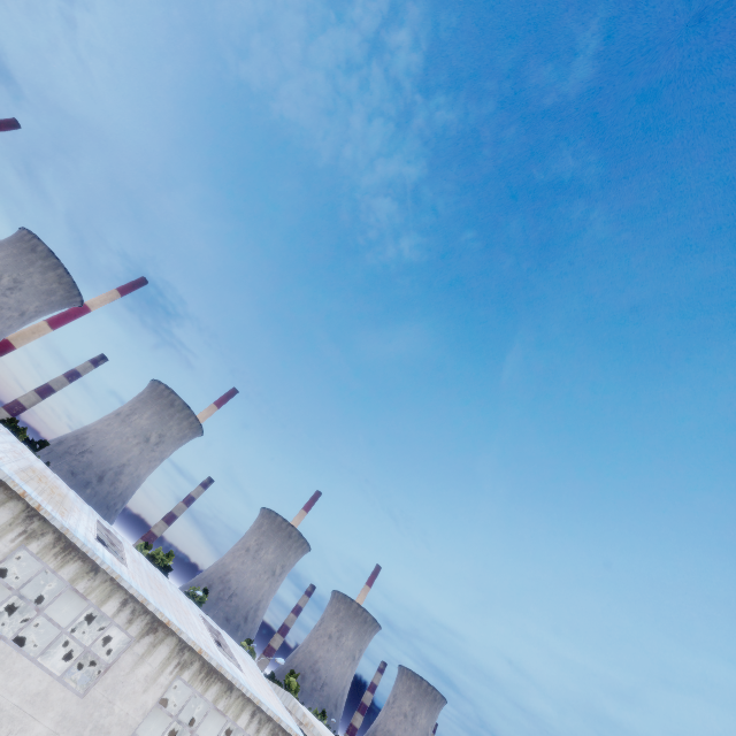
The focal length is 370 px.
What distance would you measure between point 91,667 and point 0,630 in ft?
20.2

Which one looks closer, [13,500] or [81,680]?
[13,500]

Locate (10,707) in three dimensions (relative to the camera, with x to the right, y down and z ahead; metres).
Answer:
(-11.70, 11.13, 12.05)

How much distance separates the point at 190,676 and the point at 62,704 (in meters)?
4.25

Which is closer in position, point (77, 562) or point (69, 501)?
point (77, 562)

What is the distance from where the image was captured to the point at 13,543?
12.8 metres

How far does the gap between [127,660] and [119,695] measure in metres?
1.08

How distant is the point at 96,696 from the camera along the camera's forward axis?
13.4 meters

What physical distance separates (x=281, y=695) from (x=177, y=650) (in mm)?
32731

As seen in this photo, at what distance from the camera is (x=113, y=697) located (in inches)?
539

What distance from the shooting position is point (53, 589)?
24734mm

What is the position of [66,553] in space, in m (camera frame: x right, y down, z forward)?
(-11.18, 6.88, 13.63)

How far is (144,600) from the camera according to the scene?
14.5m

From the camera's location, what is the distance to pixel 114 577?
46.2 ft

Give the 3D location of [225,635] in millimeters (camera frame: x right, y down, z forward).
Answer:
(-8865, 16688, 22969)

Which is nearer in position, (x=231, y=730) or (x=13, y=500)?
(x=13, y=500)

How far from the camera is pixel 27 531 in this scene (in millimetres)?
13086

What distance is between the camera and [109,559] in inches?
585

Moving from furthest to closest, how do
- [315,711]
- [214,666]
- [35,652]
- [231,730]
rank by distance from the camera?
[315,711]
[35,652]
[231,730]
[214,666]

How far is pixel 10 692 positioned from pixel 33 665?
31.1 inches

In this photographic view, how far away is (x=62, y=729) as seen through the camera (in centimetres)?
1270

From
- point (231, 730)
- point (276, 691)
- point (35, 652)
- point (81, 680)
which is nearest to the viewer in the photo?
point (231, 730)

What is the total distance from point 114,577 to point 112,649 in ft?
61.8
